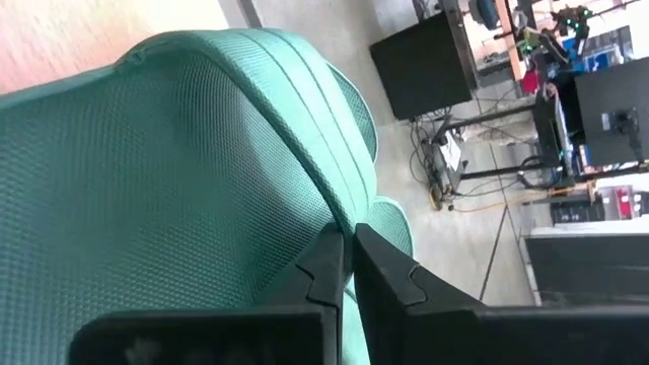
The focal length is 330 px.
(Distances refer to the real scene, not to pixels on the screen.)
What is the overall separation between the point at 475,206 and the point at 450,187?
2.834 feet

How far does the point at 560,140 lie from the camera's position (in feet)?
7.532

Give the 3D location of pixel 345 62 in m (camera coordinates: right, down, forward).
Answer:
(0.142, -0.738, 2.085)

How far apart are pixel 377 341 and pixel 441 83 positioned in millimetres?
2340

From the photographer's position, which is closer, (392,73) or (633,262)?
(392,73)

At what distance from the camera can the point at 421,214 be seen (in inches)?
99.22

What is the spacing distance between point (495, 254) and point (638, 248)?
1.407 meters

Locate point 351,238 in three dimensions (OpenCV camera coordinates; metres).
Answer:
(0.008, 0.017, 0.096)

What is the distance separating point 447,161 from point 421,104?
672 millimetres

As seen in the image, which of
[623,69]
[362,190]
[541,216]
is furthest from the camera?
[541,216]

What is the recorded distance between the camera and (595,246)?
11.898 feet

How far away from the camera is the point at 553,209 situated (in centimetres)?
416.1

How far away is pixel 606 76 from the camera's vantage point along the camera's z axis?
6.940 ft

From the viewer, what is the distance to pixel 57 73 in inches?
9.54

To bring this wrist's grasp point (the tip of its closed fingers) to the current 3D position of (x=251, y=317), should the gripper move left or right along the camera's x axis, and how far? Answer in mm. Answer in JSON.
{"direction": "left", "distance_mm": 18}

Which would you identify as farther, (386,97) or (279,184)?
(386,97)

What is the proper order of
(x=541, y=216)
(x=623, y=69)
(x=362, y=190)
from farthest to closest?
(x=541, y=216), (x=623, y=69), (x=362, y=190)

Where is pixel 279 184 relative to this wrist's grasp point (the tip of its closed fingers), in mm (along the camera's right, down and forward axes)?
(-27, -17, 13)

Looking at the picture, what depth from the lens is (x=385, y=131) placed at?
2.324 m

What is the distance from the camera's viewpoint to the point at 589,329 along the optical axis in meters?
0.035

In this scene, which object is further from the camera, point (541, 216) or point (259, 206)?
point (541, 216)

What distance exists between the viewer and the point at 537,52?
97.91 inches

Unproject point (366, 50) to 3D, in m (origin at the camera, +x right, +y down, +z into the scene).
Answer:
(0.306, -0.901, 2.303)

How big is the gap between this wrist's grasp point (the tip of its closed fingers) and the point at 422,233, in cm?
251.6

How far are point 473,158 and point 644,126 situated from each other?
50.62 inches

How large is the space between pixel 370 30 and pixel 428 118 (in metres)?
0.908

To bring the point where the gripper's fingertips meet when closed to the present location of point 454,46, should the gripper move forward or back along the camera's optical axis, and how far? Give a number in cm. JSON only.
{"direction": "forward", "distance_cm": 191.8}
